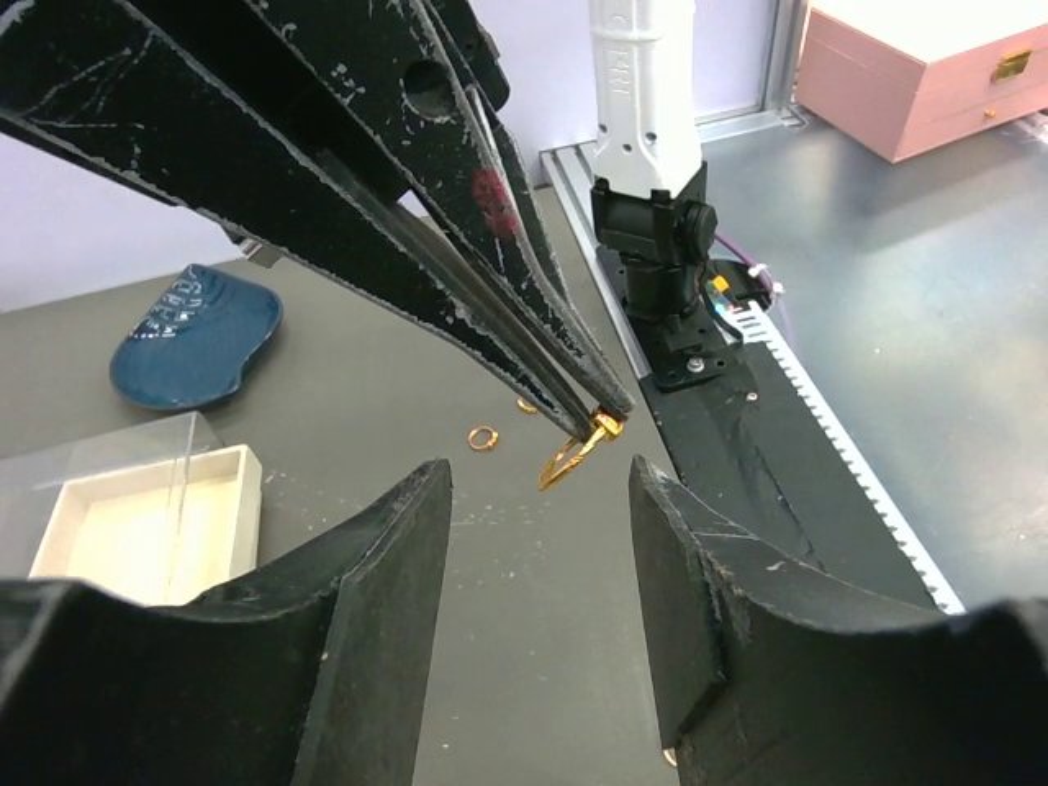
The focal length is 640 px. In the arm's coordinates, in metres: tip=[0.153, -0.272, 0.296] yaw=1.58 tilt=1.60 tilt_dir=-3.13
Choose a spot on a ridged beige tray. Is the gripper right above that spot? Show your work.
Ridged beige tray: pixel (136, 533)
Going straight down, the gripper lands at: (536, 476)
Error right in the image ≈ -0.325 m
Error up in the image ≈ 0.133 m, ignoring height (the point only appears below the landing spot because of the viewpoint)
Image right, in the arm's axes = (cos(yaw), sin(yaw)) = (cos(1.58), sin(1.58)) = (-0.009, 1.000)
Image up, in the arm's axes = (-sin(yaw), cos(yaw)) = (-1.000, -0.009)
Move = error right × image right + error up × image up = -0.325 × (-0.009, 1.000) + 0.133 × (-1.000, -0.009) = (-0.130, -0.326) m
Goal = tip + move = (0.153, -0.272) + (-0.130, -0.326) = (0.023, -0.598) m
Distance to move = √((-0.130)² + (-0.326)²) = 0.351 m
Lined up (within 0.02 m)? 0.351 ≥ 0.02, so no
